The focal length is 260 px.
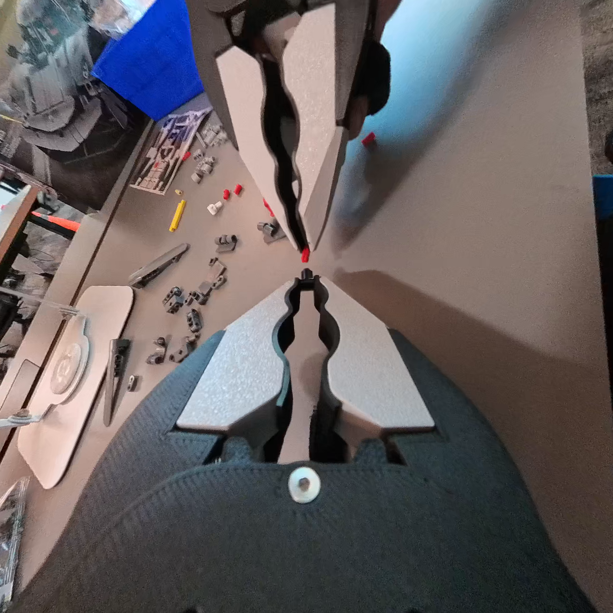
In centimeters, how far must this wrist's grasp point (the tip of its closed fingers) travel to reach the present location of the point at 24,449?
43.5

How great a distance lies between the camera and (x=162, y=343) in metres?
0.241

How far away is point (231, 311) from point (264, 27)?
0.172m

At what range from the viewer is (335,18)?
0.103 m

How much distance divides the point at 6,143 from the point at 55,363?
13.92 inches

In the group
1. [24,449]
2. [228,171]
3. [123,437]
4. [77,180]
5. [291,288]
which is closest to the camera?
[123,437]

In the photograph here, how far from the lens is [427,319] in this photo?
136 millimetres

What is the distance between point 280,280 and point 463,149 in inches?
5.69

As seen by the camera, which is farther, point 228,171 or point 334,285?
point 228,171

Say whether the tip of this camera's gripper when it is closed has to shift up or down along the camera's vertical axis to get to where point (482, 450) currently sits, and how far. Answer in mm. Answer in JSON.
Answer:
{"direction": "down", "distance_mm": 48}

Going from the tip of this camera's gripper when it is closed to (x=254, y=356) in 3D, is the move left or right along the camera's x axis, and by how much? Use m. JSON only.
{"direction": "left", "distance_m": 0.017}

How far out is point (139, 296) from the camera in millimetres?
308

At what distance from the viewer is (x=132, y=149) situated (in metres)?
0.523

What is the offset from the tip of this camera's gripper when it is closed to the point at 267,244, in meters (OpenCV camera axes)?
(-0.033, -0.038, 0.069)

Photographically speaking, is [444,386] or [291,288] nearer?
[444,386]

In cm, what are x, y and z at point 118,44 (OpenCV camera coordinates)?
(-26.9, -37.5, 36.8)

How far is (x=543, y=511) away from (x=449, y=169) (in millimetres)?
171

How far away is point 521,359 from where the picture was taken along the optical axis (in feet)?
0.366

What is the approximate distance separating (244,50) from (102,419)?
32.8 centimetres

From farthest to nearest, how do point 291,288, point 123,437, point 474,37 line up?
point 474,37 → point 291,288 → point 123,437

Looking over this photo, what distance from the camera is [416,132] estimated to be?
0.179 meters

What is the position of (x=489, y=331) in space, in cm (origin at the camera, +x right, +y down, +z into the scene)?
(8.6, 1.2, 12.1)

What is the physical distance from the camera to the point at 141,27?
0.342 meters

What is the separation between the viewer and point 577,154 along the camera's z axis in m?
0.125

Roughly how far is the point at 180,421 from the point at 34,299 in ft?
1.234

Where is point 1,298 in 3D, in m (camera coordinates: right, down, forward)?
(-2.663, -0.068, 2.243)

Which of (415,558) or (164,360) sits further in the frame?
(164,360)
